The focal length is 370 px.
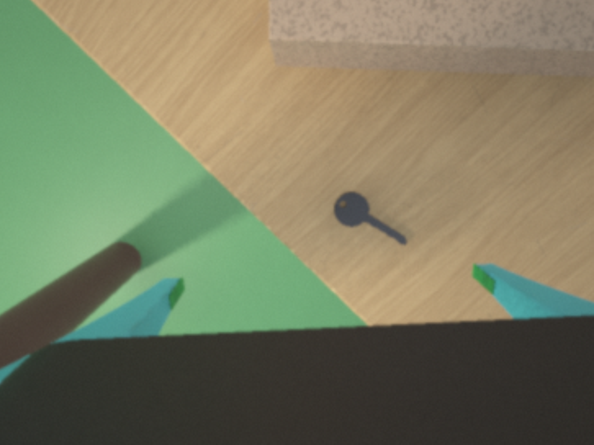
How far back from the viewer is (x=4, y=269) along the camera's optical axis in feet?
2.93

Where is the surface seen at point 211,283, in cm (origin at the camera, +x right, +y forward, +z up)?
(-20.6, 90.9, -15.0)

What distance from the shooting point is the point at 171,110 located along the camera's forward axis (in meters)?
0.21

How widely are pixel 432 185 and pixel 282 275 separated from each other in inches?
28.10

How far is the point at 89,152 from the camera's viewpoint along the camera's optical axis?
83.2 cm

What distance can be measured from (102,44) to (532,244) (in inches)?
10.67

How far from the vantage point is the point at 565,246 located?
9.00 inches

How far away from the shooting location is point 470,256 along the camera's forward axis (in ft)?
0.75

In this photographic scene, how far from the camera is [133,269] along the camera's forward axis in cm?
84.5

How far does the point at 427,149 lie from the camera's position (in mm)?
214

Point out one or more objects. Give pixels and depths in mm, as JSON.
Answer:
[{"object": "key", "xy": [360, 215], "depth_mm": 218}]

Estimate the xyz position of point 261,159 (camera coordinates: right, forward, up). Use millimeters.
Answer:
(-20, 214, 36)

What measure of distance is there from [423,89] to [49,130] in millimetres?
868

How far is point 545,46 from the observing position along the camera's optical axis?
14.2cm
